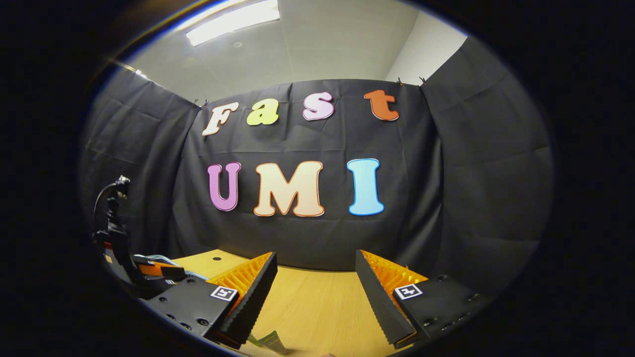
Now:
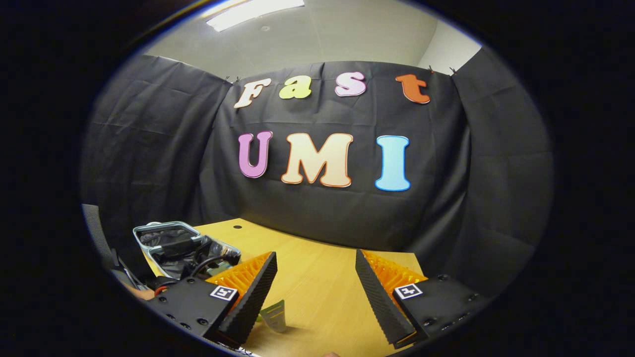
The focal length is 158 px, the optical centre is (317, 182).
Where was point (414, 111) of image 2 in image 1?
[383, 129]
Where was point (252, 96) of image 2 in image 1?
[219, 122]
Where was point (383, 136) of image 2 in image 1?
[353, 160]
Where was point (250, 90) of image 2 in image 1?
[218, 115]
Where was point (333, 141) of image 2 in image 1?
[303, 169]
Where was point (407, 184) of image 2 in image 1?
[380, 207]
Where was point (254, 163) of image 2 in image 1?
[225, 196]
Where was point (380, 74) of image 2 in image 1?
[348, 92]
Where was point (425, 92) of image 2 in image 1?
[394, 108]
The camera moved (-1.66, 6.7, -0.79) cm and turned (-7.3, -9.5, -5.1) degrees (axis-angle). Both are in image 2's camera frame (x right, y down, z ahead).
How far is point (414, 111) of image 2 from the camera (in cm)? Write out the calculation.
In image 1: (383, 129)
Lens distortion: too large to triangulate
Estimated depth ≈ 67.1 cm
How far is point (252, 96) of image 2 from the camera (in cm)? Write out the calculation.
In image 1: (219, 122)
Lens distortion: too large to triangulate
Estimated depth ≈ 97.4 cm
